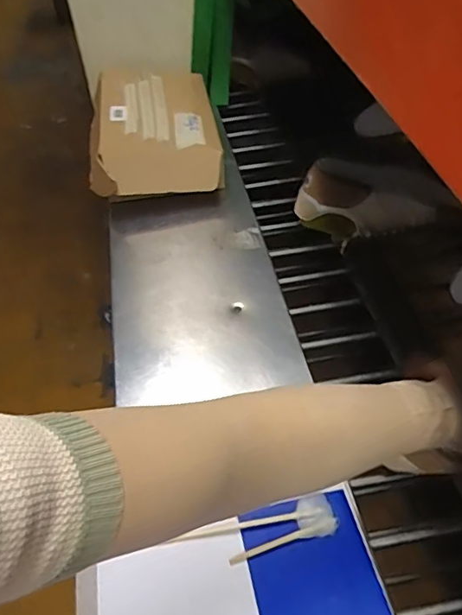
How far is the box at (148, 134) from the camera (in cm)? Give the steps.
Opposite edges: (89, 140), (221, 140)
Actual size ≈ 24.2 cm
Size in pixels = 221 − 89 = 132 px
Focal length ≈ 520 px
Depth = focal length × actual size / size in pixels = 520 × 24.2 / 132 = 95.3 cm
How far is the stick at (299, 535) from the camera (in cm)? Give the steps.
Opposite edges: (230, 559), (337, 525)
Actual size ≈ 10.4 cm
Size in pixels = √((337 − 230)² + (559 − 525)²) = 112 px
Depth = focal length × actual size / size in pixels = 520 × 10.4 / 112 = 48.3 cm
